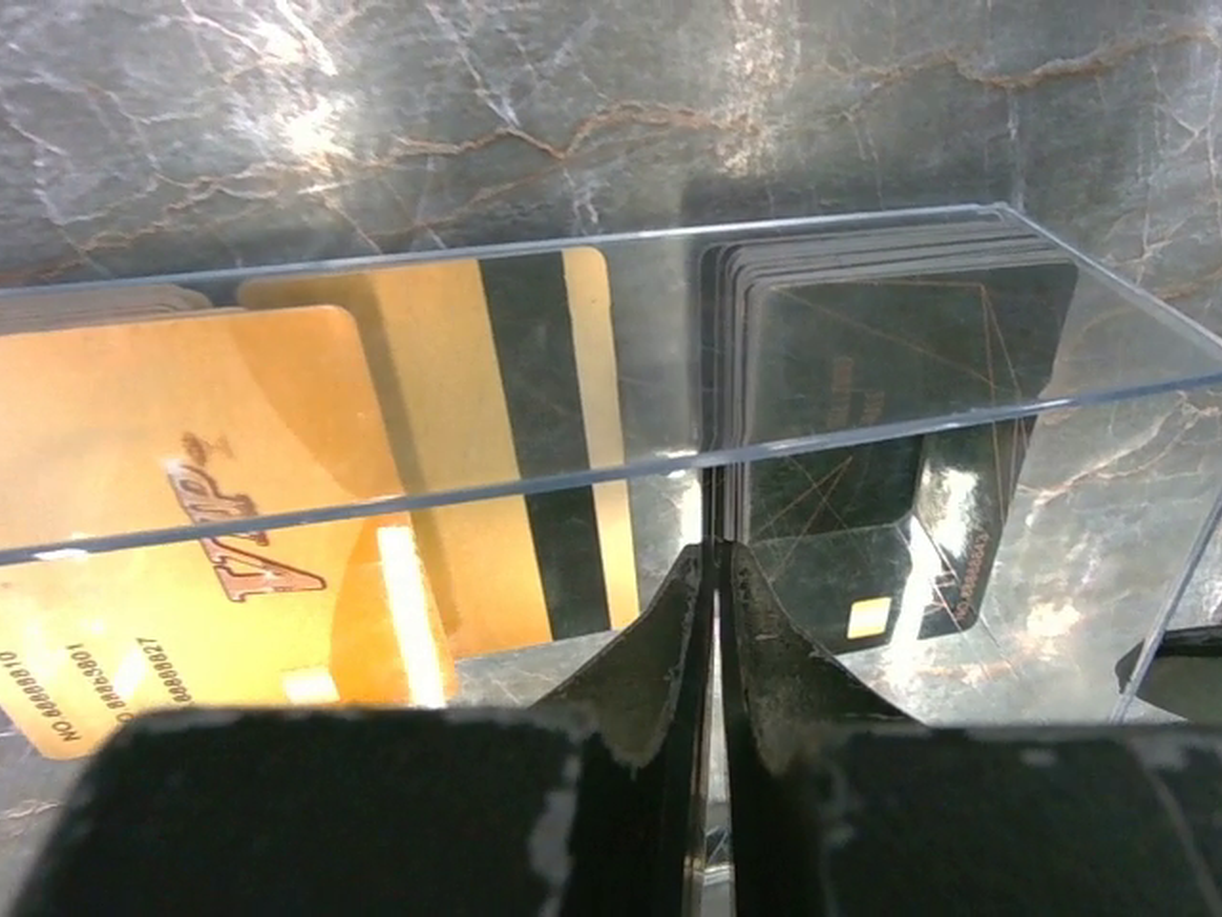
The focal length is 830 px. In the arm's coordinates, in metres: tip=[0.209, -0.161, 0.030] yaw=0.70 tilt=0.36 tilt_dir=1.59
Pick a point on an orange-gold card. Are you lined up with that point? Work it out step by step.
Orange-gold card: at (170, 421)
Where the gripper would land: (688, 484)
Offset right in the image ≈ -0.079 m
Offset up in the image ≈ 0.037 m
Image right, in the arm's axes = (cos(yaw), sin(yaw)) = (cos(0.70), sin(0.70)) = (0.765, 0.644)
Image up, in the arm's axes = (-sin(yaw), cos(yaw)) = (-0.644, 0.765)
Move = offset right · image right + offset up · image up = -0.079 · (0.765, 0.644) + 0.037 · (-0.644, 0.765) = (-0.084, -0.023) m
New position = tip + move = (0.209, -0.161) + (-0.084, -0.023) = (0.125, -0.184) m
Distance to move = √((-0.084)² + (-0.023)²) = 0.087 m
Lined up (within 0.02 m)? 0.087 ≥ 0.02, so no
